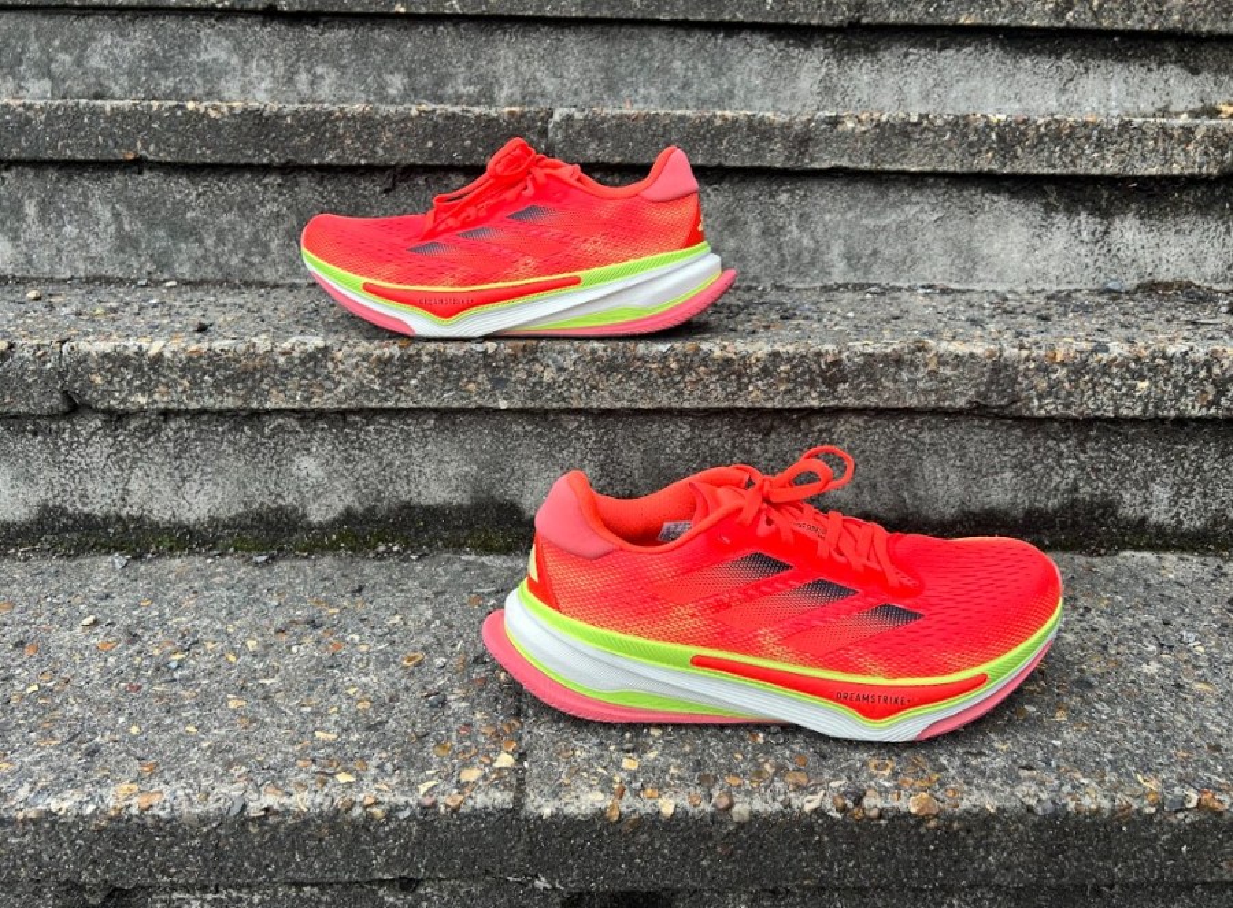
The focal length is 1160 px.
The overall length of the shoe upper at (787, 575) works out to 27.3 cm.
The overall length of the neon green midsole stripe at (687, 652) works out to 26.1 cm.
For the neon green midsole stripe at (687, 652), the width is 1.5 cm.
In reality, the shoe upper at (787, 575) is 11.1 cm wide.
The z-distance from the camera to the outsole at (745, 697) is 60.3 cm.
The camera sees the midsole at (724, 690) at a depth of 60.3 cm.
